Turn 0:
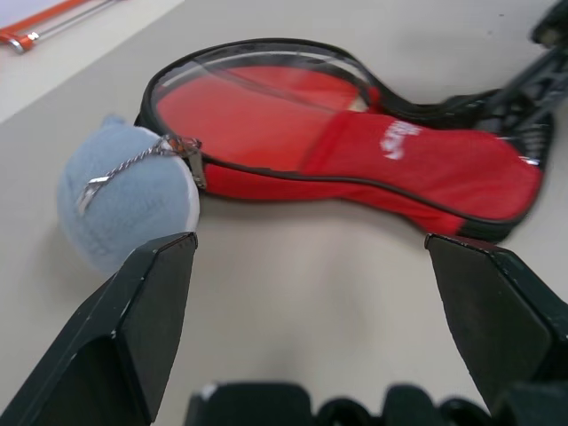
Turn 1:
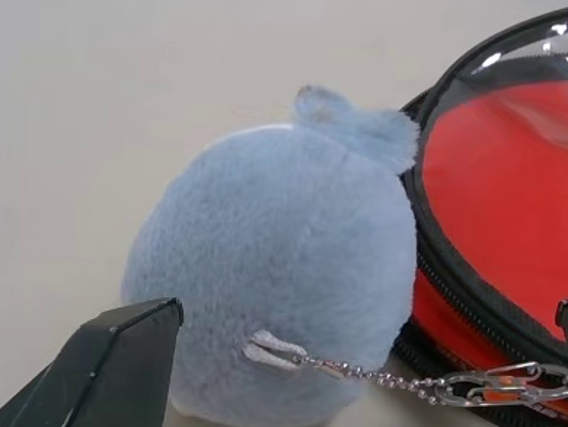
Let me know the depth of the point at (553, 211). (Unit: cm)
17.8 cm

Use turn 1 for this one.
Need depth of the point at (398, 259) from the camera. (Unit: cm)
13.4 cm

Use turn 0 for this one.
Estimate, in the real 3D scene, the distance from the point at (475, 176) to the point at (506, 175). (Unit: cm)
2.0 cm

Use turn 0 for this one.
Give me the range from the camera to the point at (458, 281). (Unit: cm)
8.8 cm

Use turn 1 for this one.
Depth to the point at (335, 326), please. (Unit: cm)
12.8 cm

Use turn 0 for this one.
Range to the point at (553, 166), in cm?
23.6 cm

